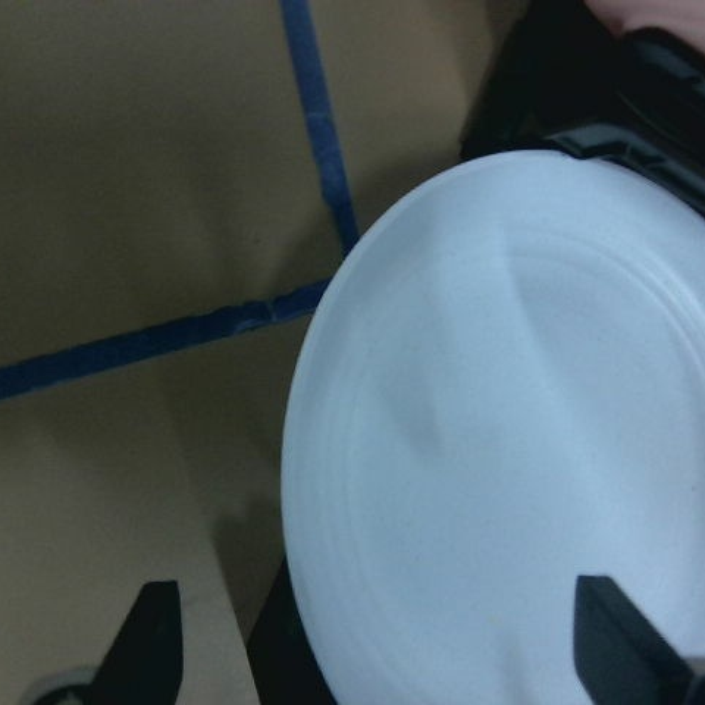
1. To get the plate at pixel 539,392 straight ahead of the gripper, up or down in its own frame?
Up
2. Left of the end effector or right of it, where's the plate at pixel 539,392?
right
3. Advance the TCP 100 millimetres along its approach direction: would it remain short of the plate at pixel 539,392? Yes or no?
No
